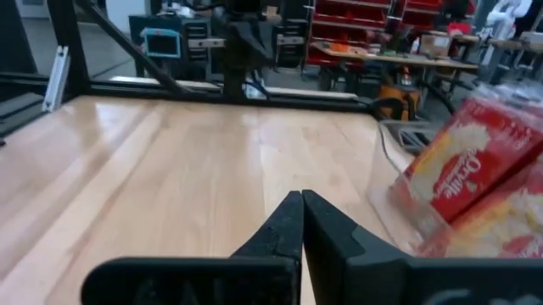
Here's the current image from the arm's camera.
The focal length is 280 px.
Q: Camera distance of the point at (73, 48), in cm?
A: Estimated at 59.1 centimeters.
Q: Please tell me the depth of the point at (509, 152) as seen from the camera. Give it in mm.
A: Estimated at 281 millimeters.
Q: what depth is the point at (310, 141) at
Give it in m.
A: 0.542 meters or so.
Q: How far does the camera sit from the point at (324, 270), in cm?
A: I'd estimate 7.3 centimeters.
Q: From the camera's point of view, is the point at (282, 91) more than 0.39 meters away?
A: yes
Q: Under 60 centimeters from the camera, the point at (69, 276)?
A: yes
